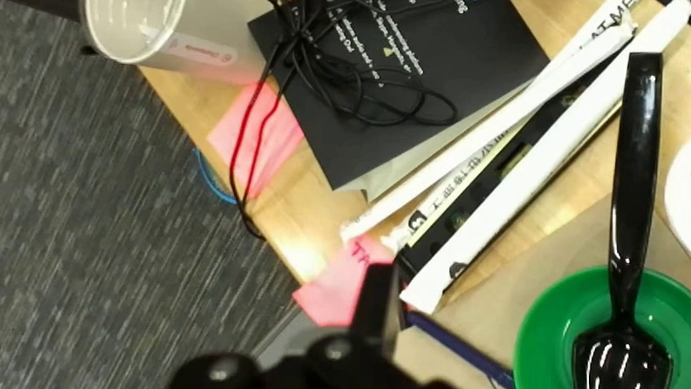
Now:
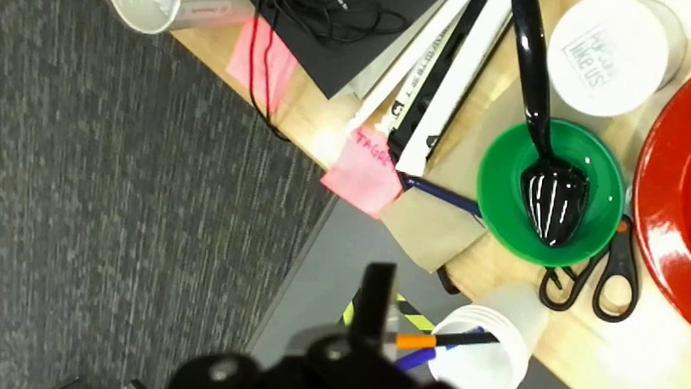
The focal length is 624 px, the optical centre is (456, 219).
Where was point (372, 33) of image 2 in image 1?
[409, 120]
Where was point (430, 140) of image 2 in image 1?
[454, 268]
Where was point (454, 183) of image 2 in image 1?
[474, 332]
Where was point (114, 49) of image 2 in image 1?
[89, 122]
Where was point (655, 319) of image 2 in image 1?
out of view
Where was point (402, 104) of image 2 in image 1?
[425, 216]
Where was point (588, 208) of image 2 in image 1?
out of view
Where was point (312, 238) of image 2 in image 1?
hidden
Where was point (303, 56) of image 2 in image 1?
[312, 131]
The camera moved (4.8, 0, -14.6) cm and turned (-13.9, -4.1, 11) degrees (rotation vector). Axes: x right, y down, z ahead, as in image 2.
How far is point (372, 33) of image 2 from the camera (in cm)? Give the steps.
Match in image 1: (409, 120)
Lens distortion: small
Without the rotation = (409, 120) rotated by (13.9, 4.1, -11) degrees = (418, -36)
Disparity in y = -36 - 33 = -69 px
Pixels from centre = -36 - 219 = -255 px
Depth = (focal length * move down - pixels from centre * move ahead) / disparity = (624 * 0 - (-255) * (-14.6)) / (-69) = (0 - 3723) / (-69) = -3723 / (-69) = 54.0 cm
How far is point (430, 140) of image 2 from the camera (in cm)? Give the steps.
Match in image 1: (454, 268)
Lens distortion: small
Without the rotation = (454, 268) rotated by (13.9, 4.1, -11) degrees = (494, 112)
Disparity in x = 494 - 430 = 64 px
Pixels from centre = 494 - 456 = 38 px
Depth = (focal length * move right - pixels from centre * move ahead) / disparity = (624 * 4.8 - 38 * (-14.6)) / 64 = (2995.2 - (-554.8)) / 64 = 3550 / 64 = 55.5 cm
